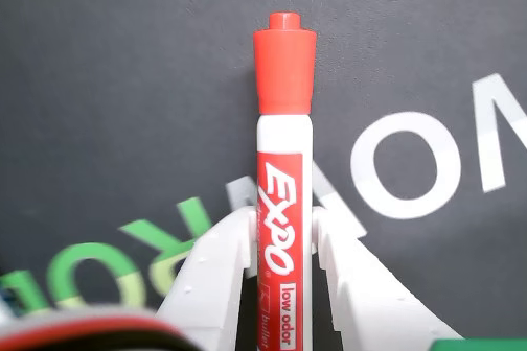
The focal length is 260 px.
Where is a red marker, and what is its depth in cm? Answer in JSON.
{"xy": [282, 46], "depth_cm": 8.1}
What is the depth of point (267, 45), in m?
0.082
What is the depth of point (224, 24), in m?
0.104
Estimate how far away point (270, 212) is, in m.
0.091
